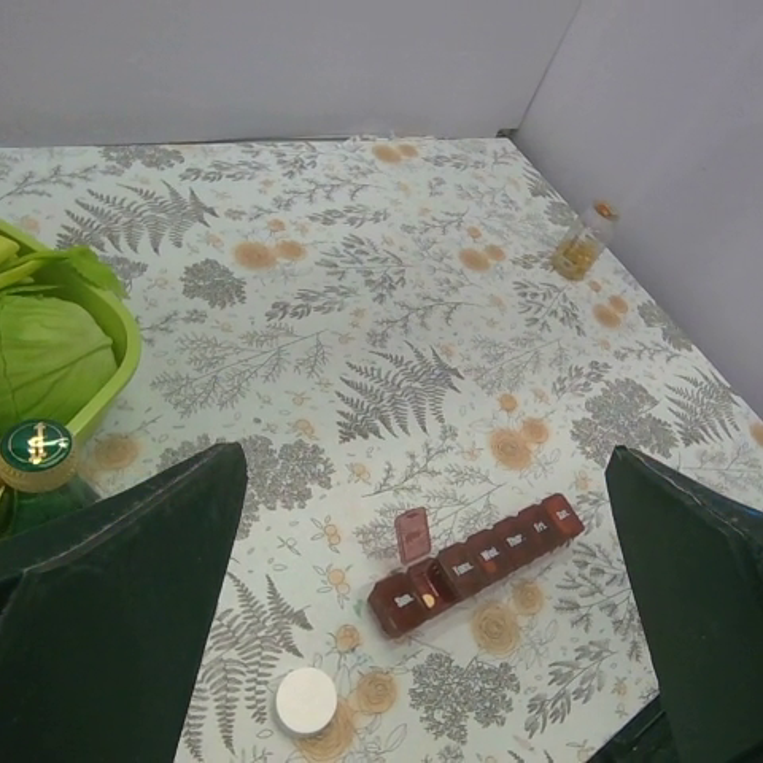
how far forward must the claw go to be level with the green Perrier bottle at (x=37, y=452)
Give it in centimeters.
~5.3 centimeters

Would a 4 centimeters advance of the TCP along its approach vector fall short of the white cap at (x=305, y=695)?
No

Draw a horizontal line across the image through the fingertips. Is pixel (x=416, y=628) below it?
Yes

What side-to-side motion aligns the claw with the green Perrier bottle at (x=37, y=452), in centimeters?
Left by 15.5 centimeters

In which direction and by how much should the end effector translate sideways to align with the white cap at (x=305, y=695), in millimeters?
Left by 78 millimeters

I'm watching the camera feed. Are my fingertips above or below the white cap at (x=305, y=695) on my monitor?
Above

